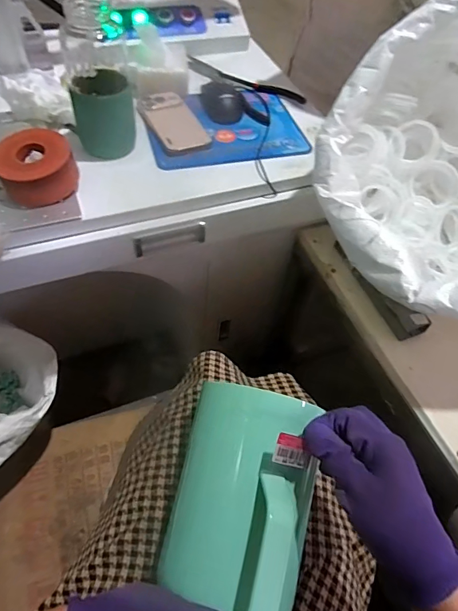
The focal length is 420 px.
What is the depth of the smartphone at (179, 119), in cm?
69.1
